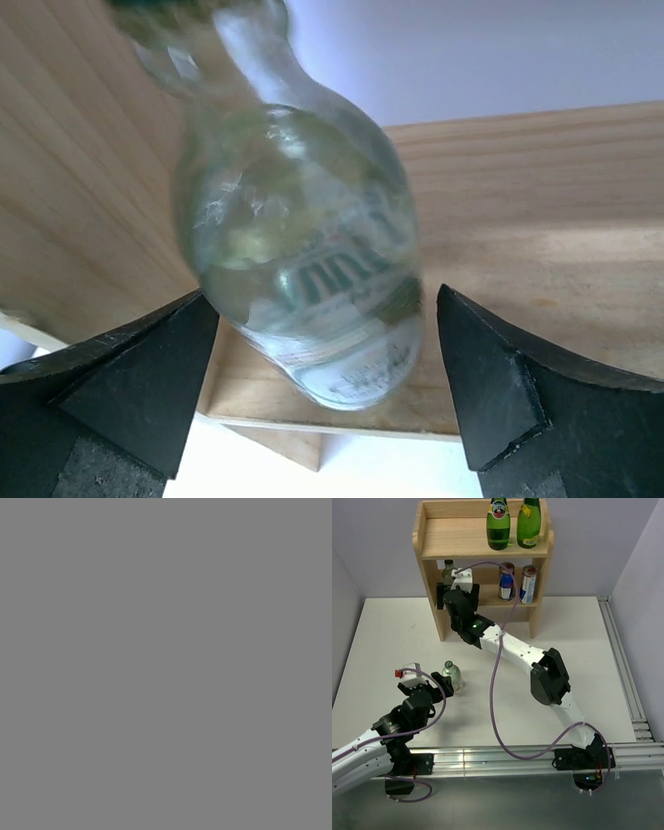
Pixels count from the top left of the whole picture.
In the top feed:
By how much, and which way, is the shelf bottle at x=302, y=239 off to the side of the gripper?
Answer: Left: 0.3 cm
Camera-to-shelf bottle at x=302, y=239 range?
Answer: About 9.4 cm
